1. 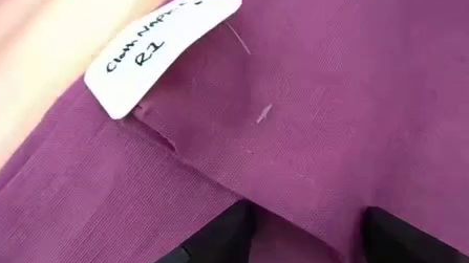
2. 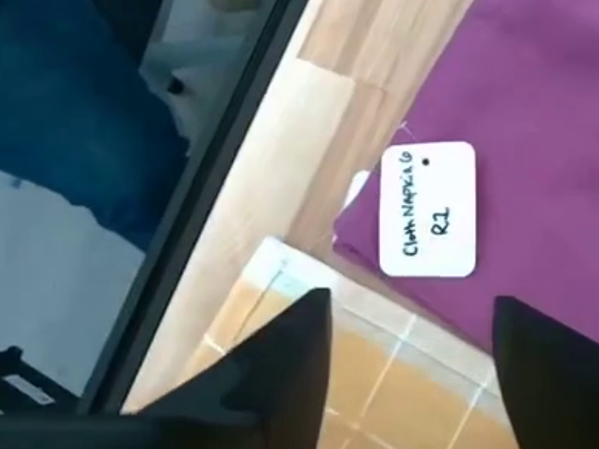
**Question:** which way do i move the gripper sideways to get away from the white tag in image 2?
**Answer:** left

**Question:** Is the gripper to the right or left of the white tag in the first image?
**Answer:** right

